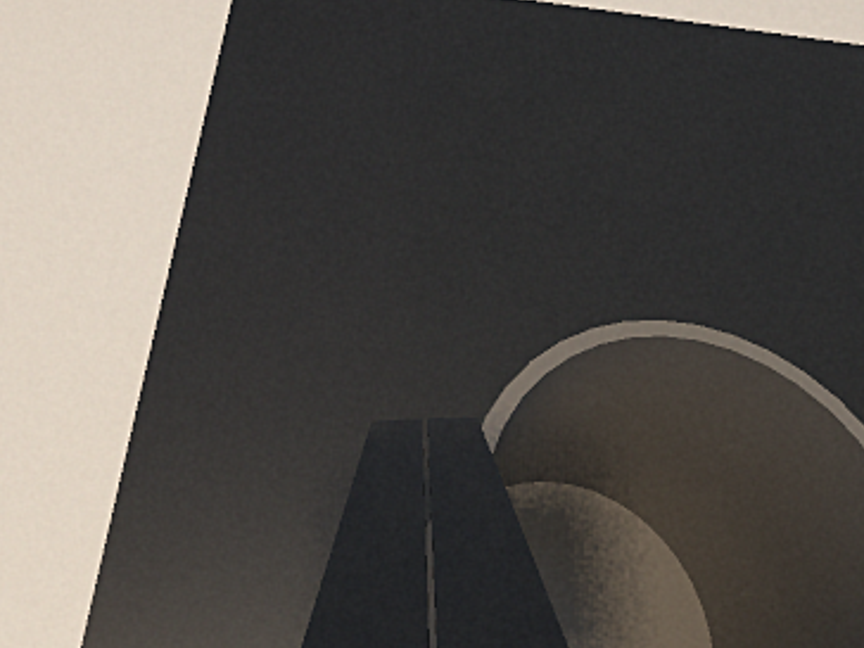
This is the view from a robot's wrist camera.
Question: Where's pixel (801,58) relative to you, gripper frame, all three ways?
Answer: 14.2 cm right, then 3.3 cm up, then 21.6 cm forward.

Question: For the next grasp on the mug, shift left or shift right?
Answer: Right.

Question: Tell me whether the mug is above or below the gripper axis in the wrist view, and how far.
Answer: 5.9 cm down.

Question: In the left-right direction, how far is pixel (115,293) from the fingers?
Answer: 7.9 cm left.

Question: After going 2 cm forward, am I still short of the mug? Yes or no?
Answer: Yes.

Question: Could you estimate how far pixel (115,293) is from the camera?
Answer: 22.9 cm.

